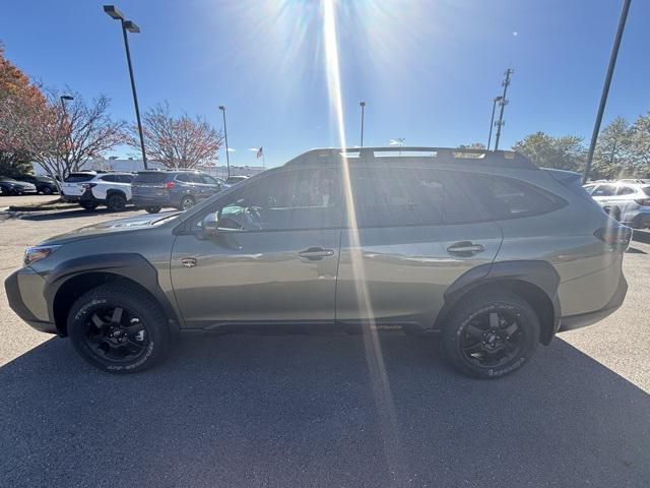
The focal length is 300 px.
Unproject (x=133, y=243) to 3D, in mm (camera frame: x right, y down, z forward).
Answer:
(-1486, -4, 2328)

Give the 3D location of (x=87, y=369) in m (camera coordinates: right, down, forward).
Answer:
(-2.06, 1.09, 2.61)

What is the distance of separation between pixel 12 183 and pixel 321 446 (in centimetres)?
3016

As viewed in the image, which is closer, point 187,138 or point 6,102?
point 6,102

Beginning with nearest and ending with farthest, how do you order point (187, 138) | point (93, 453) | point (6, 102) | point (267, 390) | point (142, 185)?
point (93, 453) → point (267, 390) → point (142, 185) → point (6, 102) → point (187, 138)

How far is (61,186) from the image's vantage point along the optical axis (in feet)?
42.2

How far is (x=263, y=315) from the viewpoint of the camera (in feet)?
7.96

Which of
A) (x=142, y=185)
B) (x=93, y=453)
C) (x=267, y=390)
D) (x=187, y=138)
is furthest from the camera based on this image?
(x=187, y=138)

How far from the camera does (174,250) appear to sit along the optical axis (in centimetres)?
231

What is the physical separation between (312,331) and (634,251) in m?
8.34

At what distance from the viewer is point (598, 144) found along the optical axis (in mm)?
42219

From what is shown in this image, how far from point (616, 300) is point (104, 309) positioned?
422 cm

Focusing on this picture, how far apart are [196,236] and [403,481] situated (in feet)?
6.85

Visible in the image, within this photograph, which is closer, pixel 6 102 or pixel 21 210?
pixel 21 210

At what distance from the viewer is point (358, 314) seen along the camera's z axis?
2.41m

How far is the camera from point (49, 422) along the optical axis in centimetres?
205

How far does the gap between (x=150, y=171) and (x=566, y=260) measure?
44.0 feet

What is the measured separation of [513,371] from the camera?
249cm

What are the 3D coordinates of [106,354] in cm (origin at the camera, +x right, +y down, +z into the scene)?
(-185, 93, 254)

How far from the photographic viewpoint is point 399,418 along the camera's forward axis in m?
2.11

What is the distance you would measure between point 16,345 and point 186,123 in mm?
30076

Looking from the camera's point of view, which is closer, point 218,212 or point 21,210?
point 218,212

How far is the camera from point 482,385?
96.0 inches
